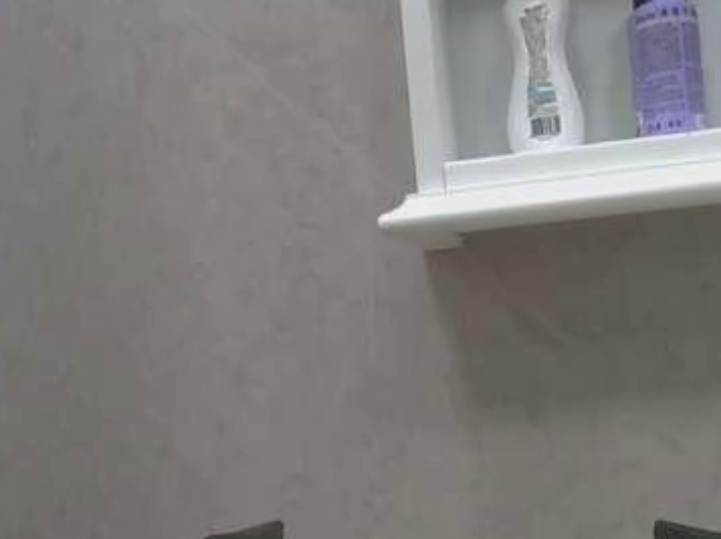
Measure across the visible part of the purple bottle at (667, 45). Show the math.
Actual span ≈ 4.2 cm
Opposite edges: (630, 48), (698, 43)
Span in pixels = √((698 − 630)² + (48 − 43)²) = 68 px
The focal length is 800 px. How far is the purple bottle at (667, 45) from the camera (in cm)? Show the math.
Depth = focal length × actual span / span in pixels = 800 × 4.2 / 68 = 49.4 cm
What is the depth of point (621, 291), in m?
0.567
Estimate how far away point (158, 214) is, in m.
0.634
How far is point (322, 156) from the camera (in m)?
0.606
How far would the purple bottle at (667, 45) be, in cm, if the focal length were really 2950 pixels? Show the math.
Depth = focal length × actual span / span in pixels = 2950 × 4.2 / 68 = 182.2 cm
